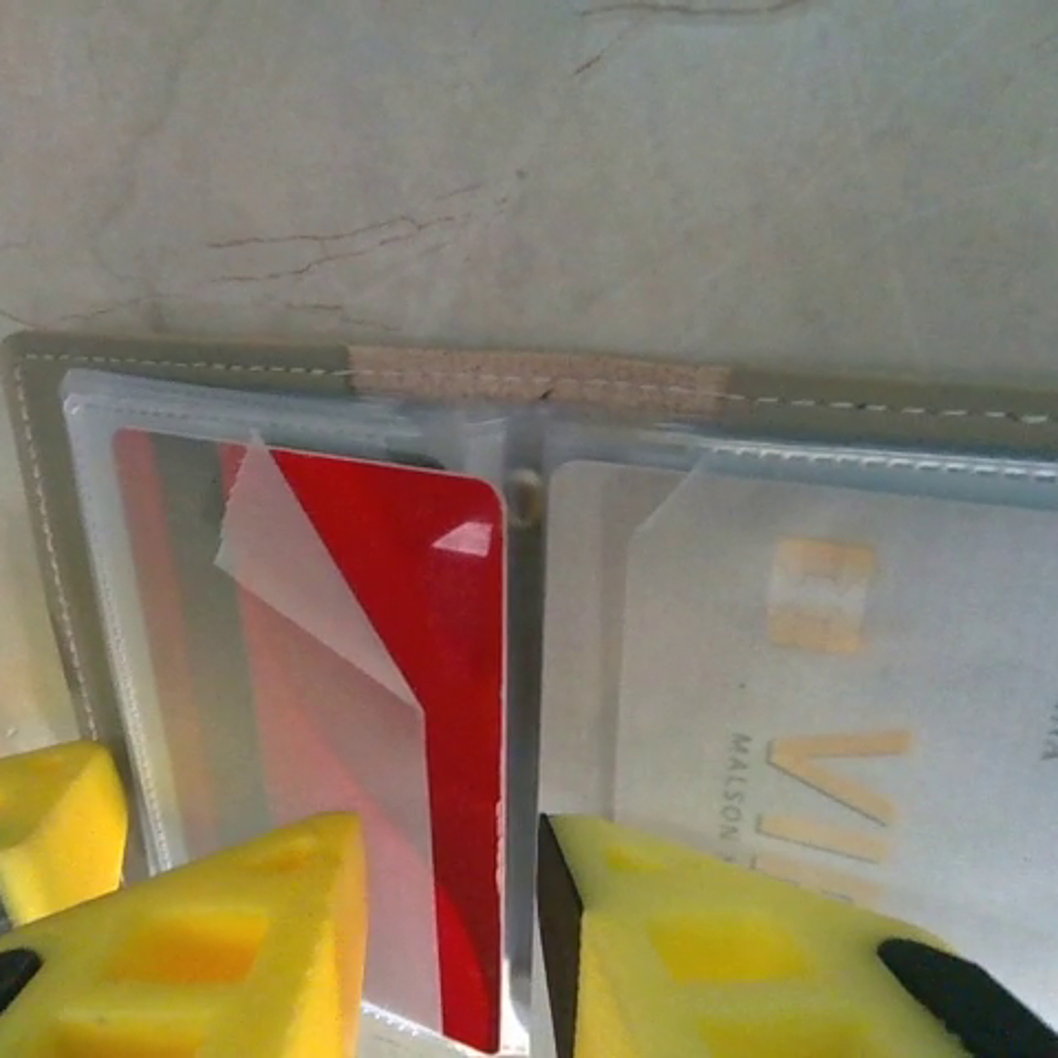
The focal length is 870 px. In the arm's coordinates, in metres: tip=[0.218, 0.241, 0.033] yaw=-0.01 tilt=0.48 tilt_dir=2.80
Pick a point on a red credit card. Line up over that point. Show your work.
Red credit card: pixel (408, 664)
Where the gripper would land: (508, 783)
Error right in the image ≈ -0.013 m
Error up in the image ≈ 0.013 m
Image right, in the arm's axes = (cos(yaw), sin(yaw)) = (cos(-0.01), sin(-0.01)) = (1.000, -0.010)
Image up, in the arm's axes = (-sin(yaw), cos(yaw)) = (0.010, 1.000)
Move = error right * image right + error up * image up = -0.013 * (1.000, -0.010) + 0.013 * (0.010, 1.000) = (-0.013, 0.013) m
New position = tip + move = (0.218, 0.241) + (-0.013, 0.013) = (0.205, 0.254) m
Length of the move = sqrt((-0.013)^2 + 0.013^2) = 0.018 m
Lined up before the move (within 0.02 m)? 0.018 < 0.02, so yes
